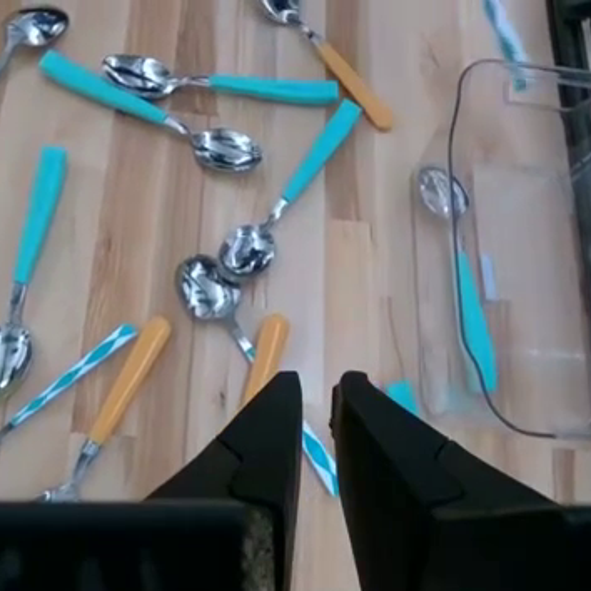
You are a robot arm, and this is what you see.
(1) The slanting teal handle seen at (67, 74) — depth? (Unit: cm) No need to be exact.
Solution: 43 cm
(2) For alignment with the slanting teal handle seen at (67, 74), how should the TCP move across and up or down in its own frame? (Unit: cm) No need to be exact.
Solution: left 17 cm and up 8 cm
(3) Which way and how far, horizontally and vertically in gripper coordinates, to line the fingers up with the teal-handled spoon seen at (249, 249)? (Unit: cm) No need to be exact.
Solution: left 2 cm and down 5 cm
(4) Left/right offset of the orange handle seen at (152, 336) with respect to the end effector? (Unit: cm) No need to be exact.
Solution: left 9 cm
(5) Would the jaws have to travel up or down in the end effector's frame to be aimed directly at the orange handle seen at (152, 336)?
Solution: down
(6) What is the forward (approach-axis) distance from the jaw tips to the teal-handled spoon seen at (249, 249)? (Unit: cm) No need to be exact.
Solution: 30 cm
